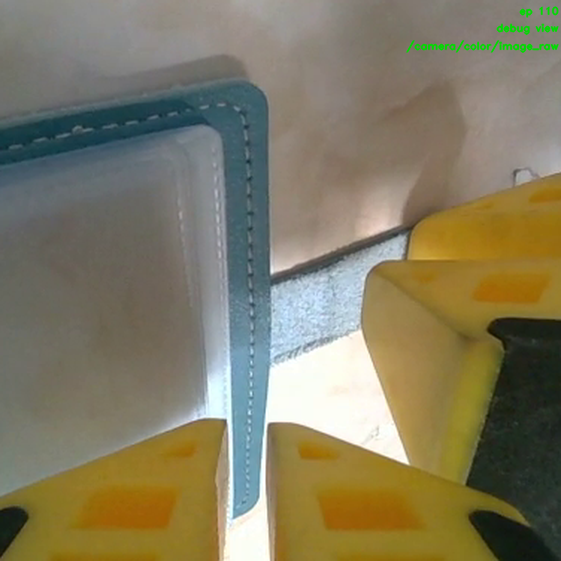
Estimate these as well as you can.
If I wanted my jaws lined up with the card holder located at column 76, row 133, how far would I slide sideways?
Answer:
23 mm left
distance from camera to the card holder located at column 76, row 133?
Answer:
77 mm
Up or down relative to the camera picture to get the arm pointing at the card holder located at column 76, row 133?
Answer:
up
